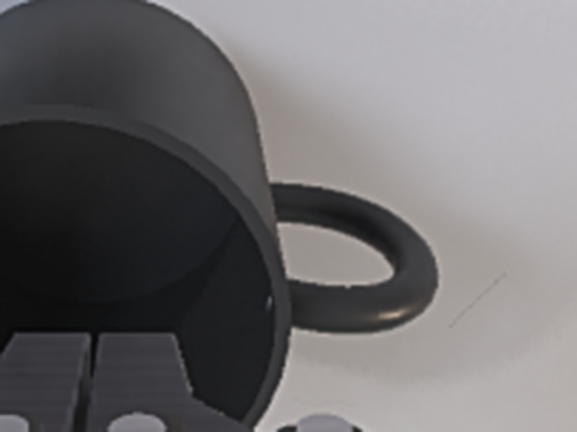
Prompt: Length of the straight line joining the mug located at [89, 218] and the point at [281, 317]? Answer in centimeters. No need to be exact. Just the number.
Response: 10

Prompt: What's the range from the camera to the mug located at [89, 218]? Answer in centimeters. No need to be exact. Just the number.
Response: 30

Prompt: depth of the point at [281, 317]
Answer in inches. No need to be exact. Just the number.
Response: 9

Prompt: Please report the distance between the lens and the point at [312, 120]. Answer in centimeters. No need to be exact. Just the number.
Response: 30

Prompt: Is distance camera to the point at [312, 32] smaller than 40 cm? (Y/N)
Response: Y

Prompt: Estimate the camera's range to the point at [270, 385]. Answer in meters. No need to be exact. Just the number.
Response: 0.22

